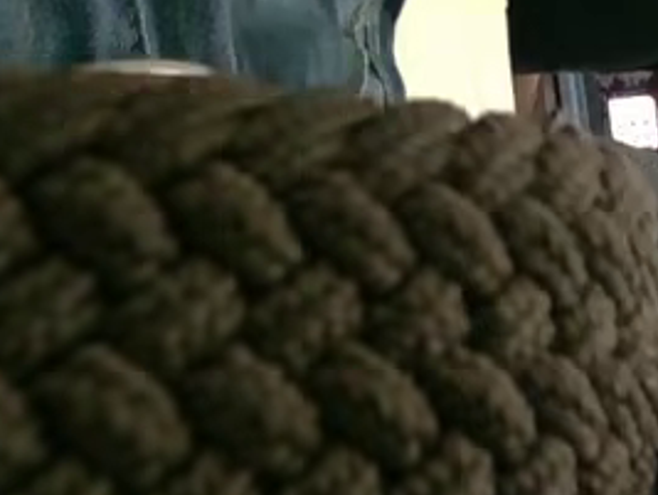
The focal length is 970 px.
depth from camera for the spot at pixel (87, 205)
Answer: 2.0 inches
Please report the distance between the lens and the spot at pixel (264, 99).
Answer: 2.1 inches
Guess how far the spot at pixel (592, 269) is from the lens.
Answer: 2.3 inches
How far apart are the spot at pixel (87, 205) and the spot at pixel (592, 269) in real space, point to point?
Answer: 1.2 inches
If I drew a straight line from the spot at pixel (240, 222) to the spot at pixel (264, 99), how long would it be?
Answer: 0.3 inches
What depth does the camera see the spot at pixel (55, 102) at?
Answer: 2.0 inches
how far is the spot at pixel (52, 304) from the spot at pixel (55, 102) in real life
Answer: 0.4 inches
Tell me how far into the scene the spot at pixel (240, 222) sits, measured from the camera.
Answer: 2.1 inches
